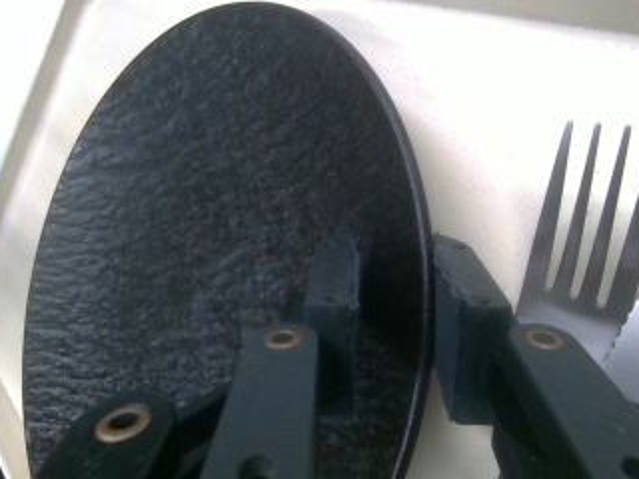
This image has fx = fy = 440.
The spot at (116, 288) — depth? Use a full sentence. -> The distance between the lens and the spot at (116, 288) is 18.6 cm.
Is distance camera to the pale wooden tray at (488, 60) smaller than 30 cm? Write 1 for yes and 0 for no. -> 1
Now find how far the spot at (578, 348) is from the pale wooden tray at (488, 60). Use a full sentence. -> The actual distance between the pale wooden tray at (488, 60) and the spot at (578, 348) is close to 9.3 cm.
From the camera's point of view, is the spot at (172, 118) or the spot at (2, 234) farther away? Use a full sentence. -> Given the spot at (2, 234) and the spot at (172, 118), the farther one from the lens is the spot at (2, 234).
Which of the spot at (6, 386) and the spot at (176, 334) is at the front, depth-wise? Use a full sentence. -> Of the spot at (6, 386) and the spot at (176, 334), the one in front from the camera's view is the spot at (176, 334).
